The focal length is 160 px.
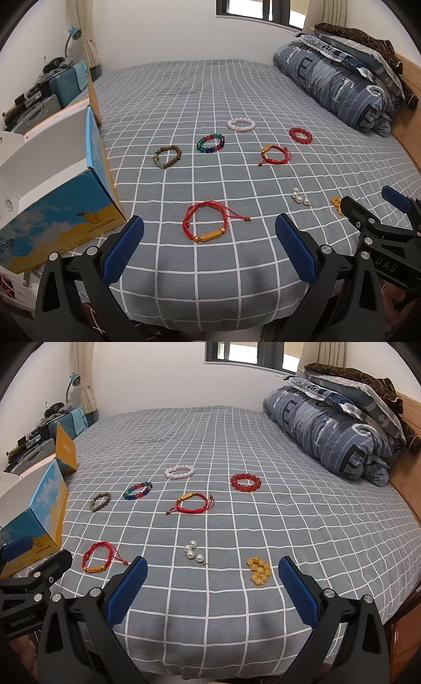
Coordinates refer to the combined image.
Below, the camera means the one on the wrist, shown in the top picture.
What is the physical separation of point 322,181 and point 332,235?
4.99 inches

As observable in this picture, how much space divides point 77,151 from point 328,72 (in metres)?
1.032

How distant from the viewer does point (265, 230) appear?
208mm

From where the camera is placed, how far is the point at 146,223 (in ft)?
0.713

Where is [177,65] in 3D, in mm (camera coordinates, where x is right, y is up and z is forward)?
(-220, 738, 925)

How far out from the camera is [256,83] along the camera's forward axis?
0.776 meters

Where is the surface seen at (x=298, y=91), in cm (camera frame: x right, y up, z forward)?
(53.0, 48.1, 76.9)

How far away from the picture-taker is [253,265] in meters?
0.171

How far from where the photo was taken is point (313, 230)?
202mm

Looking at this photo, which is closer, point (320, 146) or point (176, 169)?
point (176, 169)

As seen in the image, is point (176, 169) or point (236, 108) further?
point (236, 108)

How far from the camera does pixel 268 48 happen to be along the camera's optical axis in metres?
0.915

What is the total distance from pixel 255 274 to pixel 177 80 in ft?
2.990

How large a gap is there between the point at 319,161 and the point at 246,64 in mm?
975

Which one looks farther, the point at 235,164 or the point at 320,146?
the point at 320,146

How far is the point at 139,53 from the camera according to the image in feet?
2.990

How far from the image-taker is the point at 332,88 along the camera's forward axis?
0.513m
